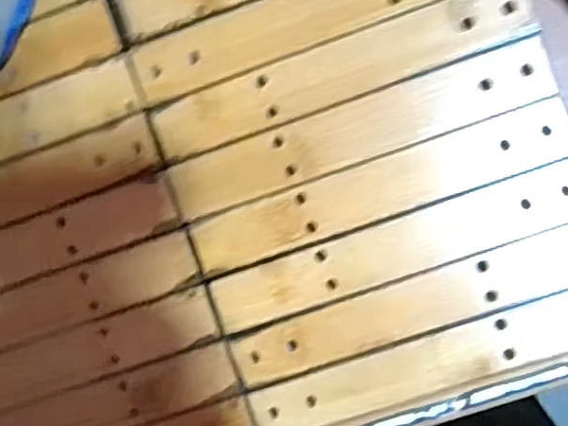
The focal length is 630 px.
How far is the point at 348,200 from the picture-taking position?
30.2cm

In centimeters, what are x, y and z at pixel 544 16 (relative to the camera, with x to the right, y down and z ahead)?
(11.8, -8.8, 29.8)

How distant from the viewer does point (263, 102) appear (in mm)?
302

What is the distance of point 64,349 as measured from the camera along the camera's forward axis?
308 mm

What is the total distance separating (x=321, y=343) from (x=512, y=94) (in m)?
0.145

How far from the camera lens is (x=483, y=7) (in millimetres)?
295

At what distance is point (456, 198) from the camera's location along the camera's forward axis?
0.972 feet

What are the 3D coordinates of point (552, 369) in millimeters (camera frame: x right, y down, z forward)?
(126, 74, 296)

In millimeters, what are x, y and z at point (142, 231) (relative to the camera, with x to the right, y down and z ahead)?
(-68, 10, 305)

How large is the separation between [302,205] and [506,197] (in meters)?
0.094

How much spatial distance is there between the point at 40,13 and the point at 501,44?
0.213 metres

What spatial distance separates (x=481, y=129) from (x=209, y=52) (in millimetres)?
131

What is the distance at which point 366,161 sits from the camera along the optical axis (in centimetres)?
30.1

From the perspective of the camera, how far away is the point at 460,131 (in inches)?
11.68

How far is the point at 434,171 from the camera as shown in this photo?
297 mm

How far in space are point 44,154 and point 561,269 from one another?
0.249 meters

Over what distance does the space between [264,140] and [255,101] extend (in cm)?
1.9

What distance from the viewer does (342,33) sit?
0.300 metres
